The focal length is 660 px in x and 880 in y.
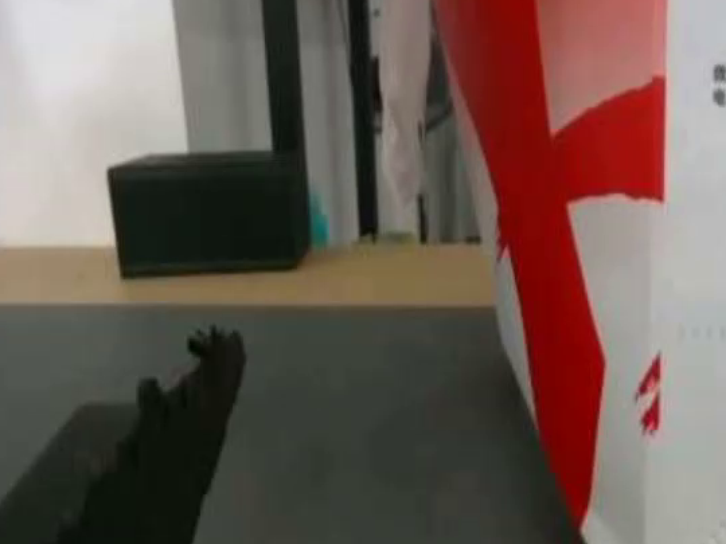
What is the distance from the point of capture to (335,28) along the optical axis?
5.244 feet

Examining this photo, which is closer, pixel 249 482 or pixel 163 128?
pixel 249 482

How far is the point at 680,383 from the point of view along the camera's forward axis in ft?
0.736

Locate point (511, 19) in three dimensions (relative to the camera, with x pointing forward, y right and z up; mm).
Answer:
(262, 60, 75)

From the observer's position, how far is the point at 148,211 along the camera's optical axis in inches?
30.73

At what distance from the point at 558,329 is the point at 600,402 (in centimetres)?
2.9

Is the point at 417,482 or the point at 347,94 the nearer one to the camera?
the point at 417,482

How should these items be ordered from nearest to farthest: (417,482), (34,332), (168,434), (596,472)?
(168,434) → (596,472) → (417,482) → (34,332)

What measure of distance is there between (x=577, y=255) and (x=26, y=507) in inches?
8.14

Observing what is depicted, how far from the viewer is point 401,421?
43.0cm

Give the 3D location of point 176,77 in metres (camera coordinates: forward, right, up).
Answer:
(0.918, -0.238, 0.189)

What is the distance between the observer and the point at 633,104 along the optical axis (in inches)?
8.80

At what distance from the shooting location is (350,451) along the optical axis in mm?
402

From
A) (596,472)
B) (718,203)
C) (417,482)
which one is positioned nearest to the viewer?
(718,203)

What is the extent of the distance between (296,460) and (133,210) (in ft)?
1.496

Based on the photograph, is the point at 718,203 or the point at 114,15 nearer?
the point at 718,203

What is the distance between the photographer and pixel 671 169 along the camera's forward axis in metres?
0.218

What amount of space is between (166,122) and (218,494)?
2.072 ft

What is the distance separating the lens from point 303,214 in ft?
2.667

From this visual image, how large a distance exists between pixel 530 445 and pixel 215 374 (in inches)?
12.07

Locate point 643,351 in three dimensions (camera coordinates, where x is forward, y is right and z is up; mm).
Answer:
(229, 103, -21)

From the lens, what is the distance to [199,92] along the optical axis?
960 mm

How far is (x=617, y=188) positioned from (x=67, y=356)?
49.8cm
